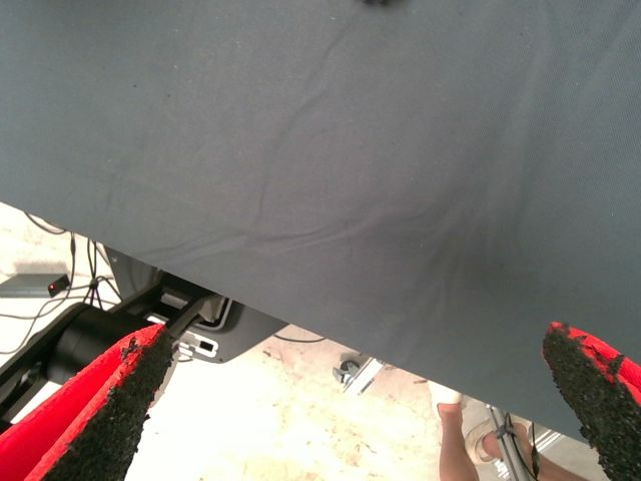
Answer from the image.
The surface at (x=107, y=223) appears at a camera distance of 0.331 metres.
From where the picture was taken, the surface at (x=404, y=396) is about 1.456 metres away.
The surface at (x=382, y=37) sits 0.262 metres from the camera.
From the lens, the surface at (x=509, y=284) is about 0.314 metres away.
